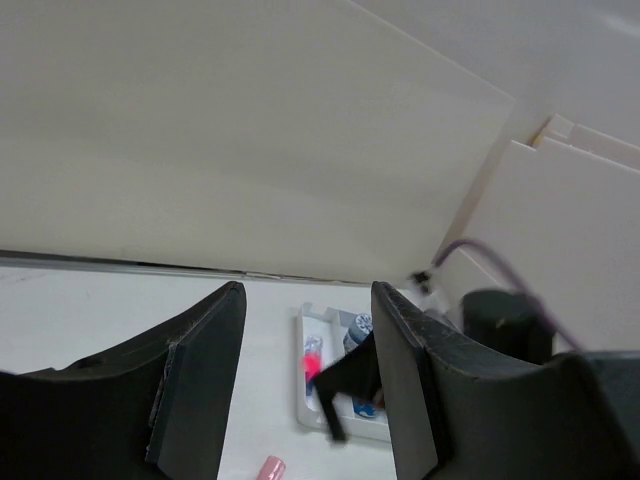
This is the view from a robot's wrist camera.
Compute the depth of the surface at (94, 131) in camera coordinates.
60.3 centimeters or so.

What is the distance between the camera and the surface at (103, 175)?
The depth is 64.4 centimeters.

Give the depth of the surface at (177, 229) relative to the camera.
Estimated at 75.0 centimeters.

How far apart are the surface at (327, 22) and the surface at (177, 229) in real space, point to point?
Just about 46.0 centimeters.

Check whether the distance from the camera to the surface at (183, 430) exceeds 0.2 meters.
no

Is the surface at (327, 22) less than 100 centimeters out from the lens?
yes

